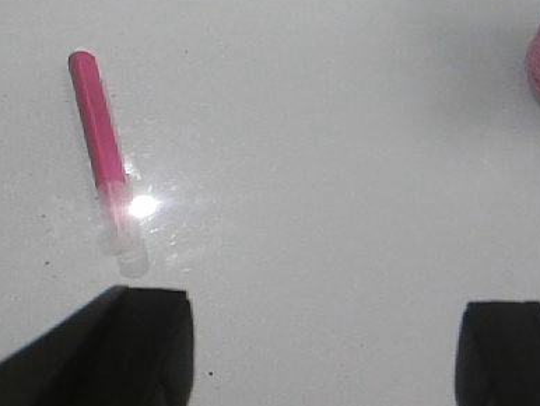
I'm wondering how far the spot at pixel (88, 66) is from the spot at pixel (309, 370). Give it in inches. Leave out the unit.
8.6
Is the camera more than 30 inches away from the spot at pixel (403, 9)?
Nope
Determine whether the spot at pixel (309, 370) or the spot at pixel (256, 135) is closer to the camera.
spot at pixel (309, 370)
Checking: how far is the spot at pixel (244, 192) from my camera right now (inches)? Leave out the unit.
14.9
